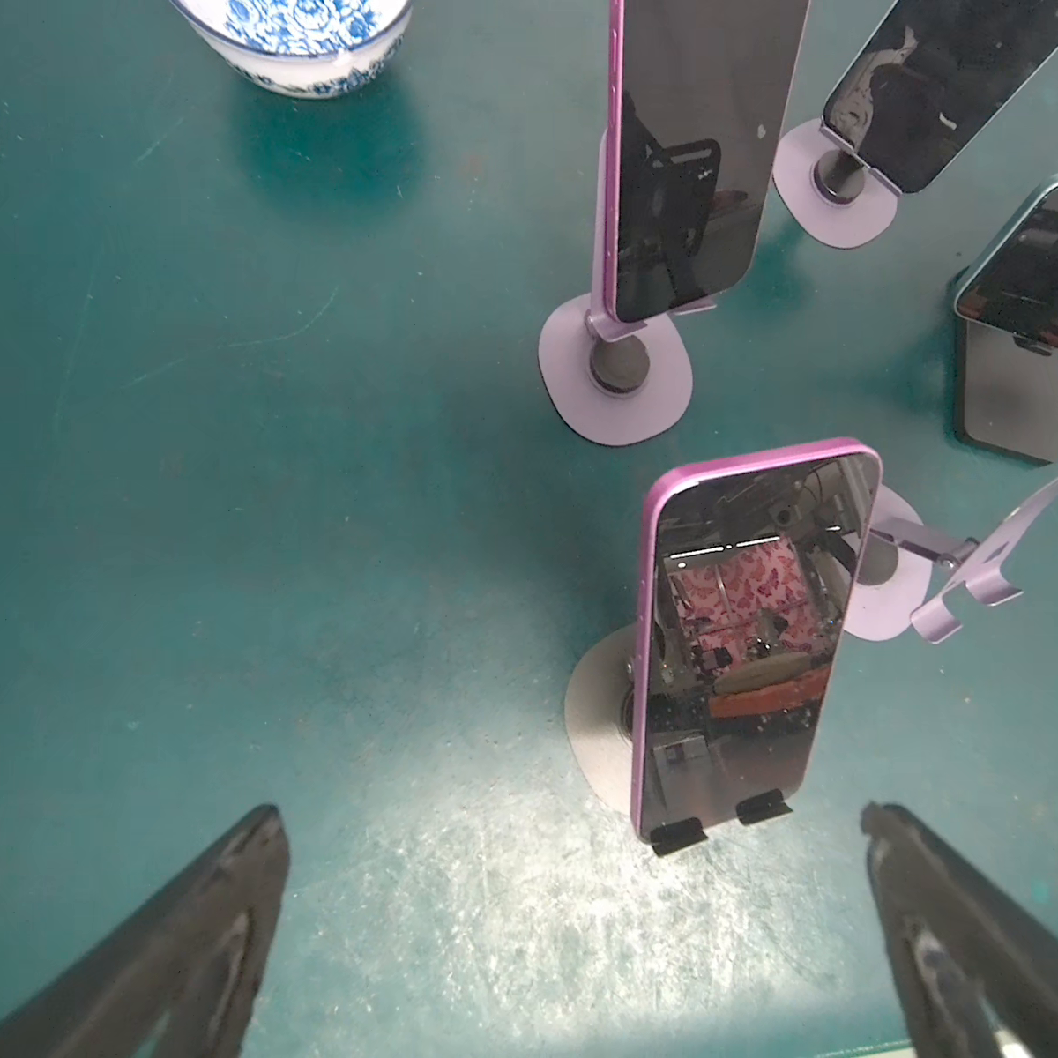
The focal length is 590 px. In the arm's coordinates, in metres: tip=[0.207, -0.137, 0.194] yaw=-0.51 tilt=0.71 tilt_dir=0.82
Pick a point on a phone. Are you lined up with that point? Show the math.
Phone: at (750, 556)
Going straight down, the gripper lands at: (484, 720)
Error right in the picture ≈ 0.064 m
Error up in the picture ≈ 0.052 m
Picture right, in the arm's axes = (cos(yaw), sin(yaw)) = (cos(-0.51), sin(-0.51)) = (0.873, -0.488)
Picture up, in the arm's axes = (-sin(yaw), cos(yaw)) = (0.488, 0.873)
Move = error right × picture right + error up × picture up = 0.064 × (0.873, -0.488) + 0.052 × (0.488, 0.873) = (0.081, 0.014) m
Target = tip + move = (0.207, -0.137) + (0.081, 0.014) = (0.288, -0.123) m
Length of the move = √(0.081² + 0.014²) = 0.082 m
Lined up (within 0.02 m)? 0.082 ≥ 0.02, so no
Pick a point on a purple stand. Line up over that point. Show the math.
Purple stand: at (844, 226)
Going straight down, the gripper lands at: (484, 720)
Error right in the picture ≈ 0.219 m
Error up in the picture ≈ 0.270 m
Picture right, in the arm's axes = (cos(yaw), sin(yaw)) = (cos(-0.51), sin(-0.51)) = (0.873, -0.488)
Picture up, in the arm's axes = (-sin(yaw), cos(yaw)) = (0.488, 0.873)
Move = error right × picture right + error up × picture up = 0.219 × (0.873, -0.488) + 0.270 × (0.488, 0.873) = (0.323, 0.129) m
Target = tip + move = (0.207, -0.137) + (0.323, 0.129) = (0.530, -0.008) m
Length of the move = √(0.323² + 0.129²) = 0.348 m
Already lined up (within 0.02 m)? 0.348 ≥ 0.02, so no
